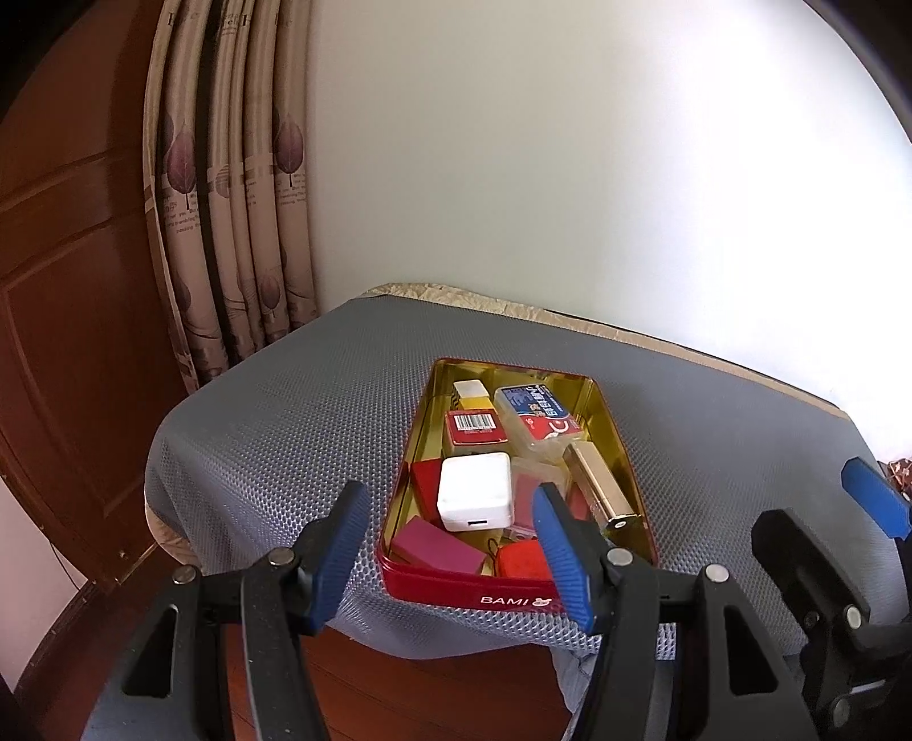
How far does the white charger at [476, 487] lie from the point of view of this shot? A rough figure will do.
23 centimetres

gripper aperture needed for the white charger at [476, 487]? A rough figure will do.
5 centimetres

